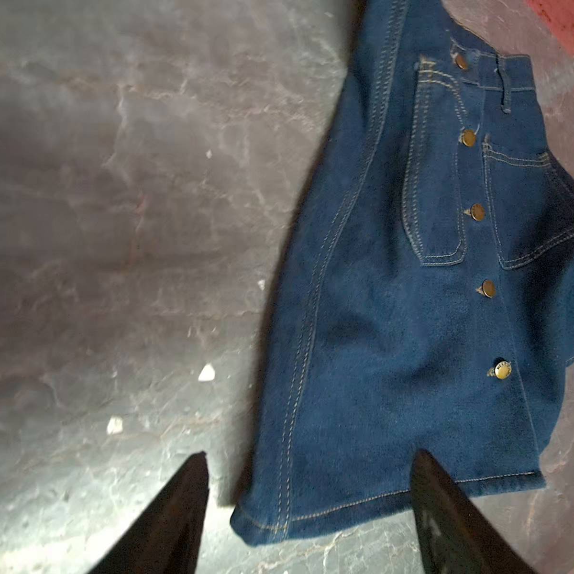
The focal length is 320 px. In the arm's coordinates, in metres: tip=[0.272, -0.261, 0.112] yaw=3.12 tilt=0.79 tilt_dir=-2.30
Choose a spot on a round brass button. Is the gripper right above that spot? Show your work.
Round brass button: at (486, 290)
Where the gripper would land: (202, 400)
Gap right in the picture ≈ 0.231 m
Gap up in the picture ≈ 0.066 m
Picture right, in the arm's axes = (cos(yaw), sin(yaw)) = (cos(3.12), sin(3.12)) = (-1.000, 0.022)
Picture up, in the arm's axes = (-sin(yaw), cos(yaw)) = (-0.022, -1.000)
Move = gap right * picture right + gap up * picture up = 0.231 * (-1.000, 0.022) + 0.066 * (-0.022, -1.000) = (-0.232, -0.061) m
New position = tip + move = (0.272, -0.261) + (-0.232, -0.061) = (0.040, -0.322) m
Distance to move = sqrt((-0.232)^2 + (-0.061)^2) = 0.240 m
Lined up (within 0.02 m)? 0.240 >= 0.02, so no
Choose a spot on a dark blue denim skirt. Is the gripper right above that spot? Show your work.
Dark blue denim skirt: at (457, 254)
Where the gripper would land: (202, 400)
Gap right in the picture ≈ 0.193 m
Gap up in the picture ≈ 0.092 m
Picture right, in the arm's axes = (cos(yaw), sin(yaw)) = (cos(3.12), sin(3.12)) = (-1.000, 0.022)
Picture up, in the arm's axes = (-sin(yaw), cos(yaw)) = (-0.022, -1.000)
Move = gap right * picture right + gap up * picture up = 0.193 * (-1.000, 0.022) + 0.092 * (-0.022, -1.000) = (-0.195, -0.088) m
New position = tip + move = (0.272, -0.261) + (-0.195, -0.088) = (0.077, -0.349) m
Distance to move = sqrt((-0.195)^2 + (-0.088)^2) = 0.214 m
Lined up (within 0.02 m)? 0.214 >= 0.02, so no
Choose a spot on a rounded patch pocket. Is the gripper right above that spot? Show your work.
Rounded patch pocket: at (540, 216)
Where the gripper would land: (202, 400)
Gap right in the picture ≈ 0.331 m
Gap up in the picture ≈ 0.143 m
Picture right, in the arm's axes = (cos(yaw), sin(yaw)) = (cos(3.12), sin(3.12)) = (-1.000, 0.022)
Picture up, in the arm's axes = (-sin(yaw), cos(yaw)) = (-0.022, -1.000)
Move = gap right * picture right + gap up * picture up = 0.331 * (-1.000, 0.022) + 0.143 * (-0.022, -1.000) = (-0.334, -0.136) m
New position = tip + move = (0.272, -0.261) + (-0.334, -0.136) = (-0.062, -0.397) m
Distance to move = sqrt((-0.334)^2 + (-0.136)^2) = 0.361 m
Lined up (within 0.02 m)? 0.361 >= 0.02, so no
